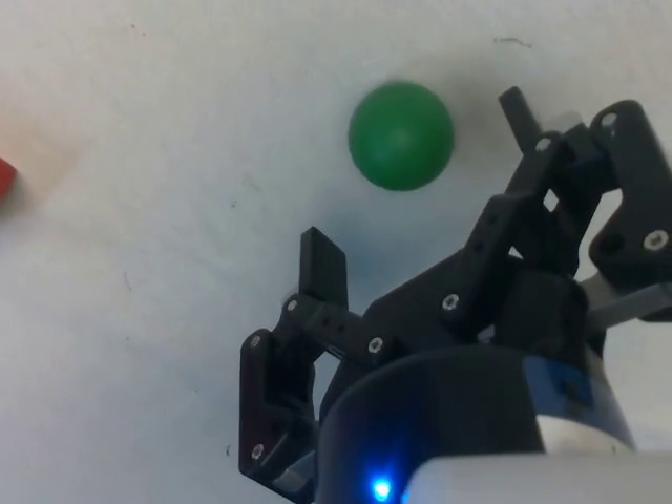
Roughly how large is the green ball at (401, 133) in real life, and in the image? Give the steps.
Real span ≈ 4.4 cm
Endpoints: (401, 81), (401, 190)
Span in pixels = 190 - 81 = 109 px
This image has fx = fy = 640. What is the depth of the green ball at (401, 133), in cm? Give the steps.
Depth = focal length × real span / span in pixels = 640 × 4.4 / 109 = 25.8 cm
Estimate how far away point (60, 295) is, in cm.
35.8
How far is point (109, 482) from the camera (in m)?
0.496
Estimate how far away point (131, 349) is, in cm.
38.9
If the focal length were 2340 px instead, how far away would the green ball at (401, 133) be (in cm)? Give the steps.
Depth = focal length × real span / span in pixels = 2340 × 4.4 / 109 = 94.5 cm
